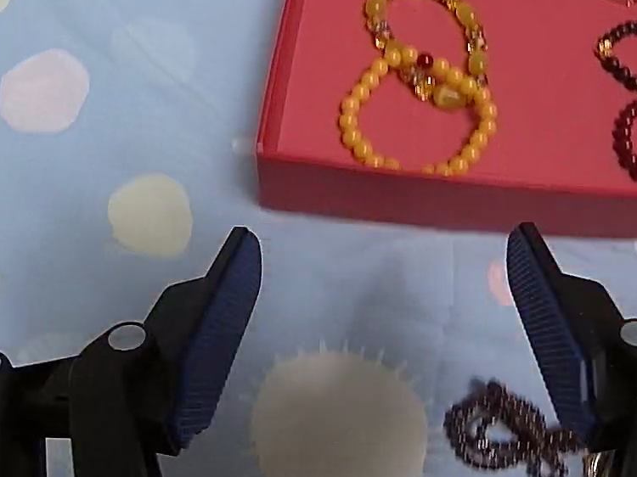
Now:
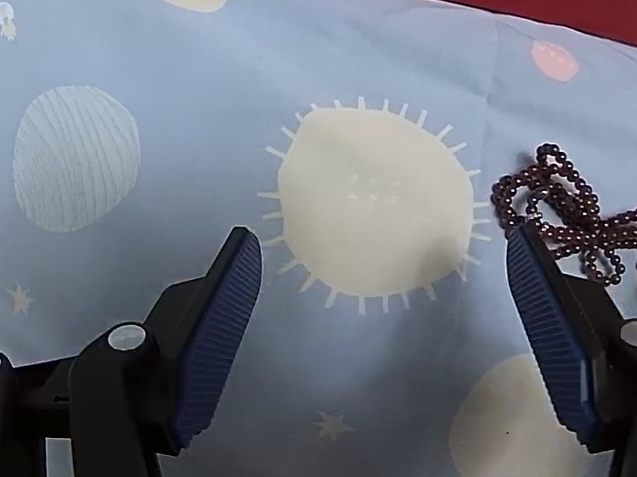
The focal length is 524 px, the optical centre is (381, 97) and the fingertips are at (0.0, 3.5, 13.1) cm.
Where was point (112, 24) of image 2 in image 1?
[83, 269]
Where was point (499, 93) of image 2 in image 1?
[455, 323]
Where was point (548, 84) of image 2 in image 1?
[502, 311]
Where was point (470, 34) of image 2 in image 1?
[426, 265]
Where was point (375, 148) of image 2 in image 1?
[337, 390]
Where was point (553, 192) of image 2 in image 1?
[502, 415]
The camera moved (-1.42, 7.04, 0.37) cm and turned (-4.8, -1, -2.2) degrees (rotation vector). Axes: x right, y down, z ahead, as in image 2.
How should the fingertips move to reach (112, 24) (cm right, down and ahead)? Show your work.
In image 1: (83, 269)
Lens distortion: too large to triangulate
Estimated depth: about 16.5 cm
Right of the camera: about -9.4 cm
Down from the camera: about -2.6 cm
From the fingertips = (right, down, depth) - fingertips = (-9.4, -2.6, 16.5) - (0.0, 3.5, 13.1) = (-9.4, -6.1, 3.4) cm
Is that point where the fingertips would close? no
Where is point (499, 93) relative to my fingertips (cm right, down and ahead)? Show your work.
In image 1: (455, 323)
Lens distortion: too large to triangulate
Estimated depth: about 17.9 cm
Right of the camera = (x - centre x) * depth / focal length = (499 - 381) * 17.9 / 524 = 4.0 cm
Down from the camera = (y - centre y) * depth / focal length = (93 - 97) * 17.9 / 524 = -0.1 cm
From the fingertips = (right, down, depth) - fingertips = (4.0, -0.1, 17.9) - (0.0, 3.5, 13.1) = (4.0, -3.6, 4.8) cm
Is that point where the fingertips would close? no
